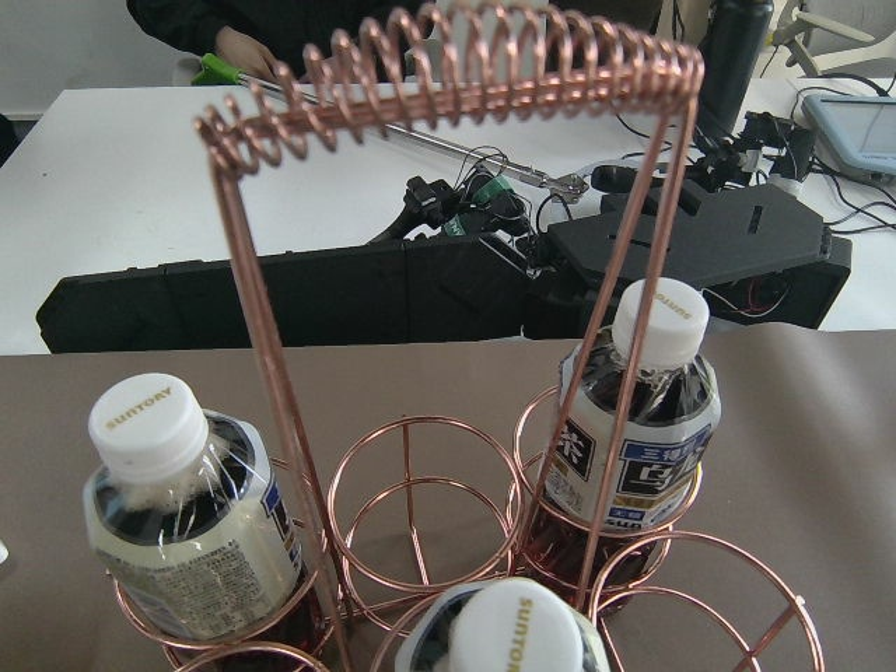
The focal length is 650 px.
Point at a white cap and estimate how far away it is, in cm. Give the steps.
Location: (147, 426)
Endpoints: (124, 380), (172, 475)
Span in the image = √((172 - 124)² + (475 - 380)²) = 106 px
Real span ≈ 3.3 cm
Distance = focal length × real span / span in the image = 650 × 3.3 / 106 = 20.2 cm
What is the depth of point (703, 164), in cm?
79.0
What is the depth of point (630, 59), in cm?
12.3
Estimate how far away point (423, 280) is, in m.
0.54
